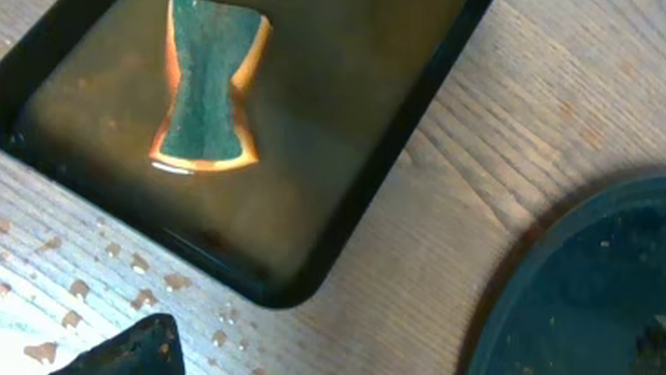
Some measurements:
Which is nearer in depth, the spot at pixel (538, 138) or the spot at pixel (247, 357)? Reply in plain English.
The spot at pixel (247, 357) is the nearer one.
From the camera's point of view, how much farther is the spot at pixel (648, 51) than the spot at pixel (111, 147)? Reply in plain English.
9.1cm behind.
depth from camera for the spot at pixel (431, 156)
Reply in plain English.
Looks like 37.7cm.
Estimate, in the real 3D scene, the distance from the spot at pixel (44, 51) to the spot at pixel (431, 156). Reply in plain English.
It comes to 22.5cm.
Give me the direct distance from the spot at pixel (446, 279) to the spot at pixel (247, 357). Reply in plain English.
It comes to 12.7cm.
distance from camera to the spot at pixel (446, 279)? Reply in plain English.
37.1cm.
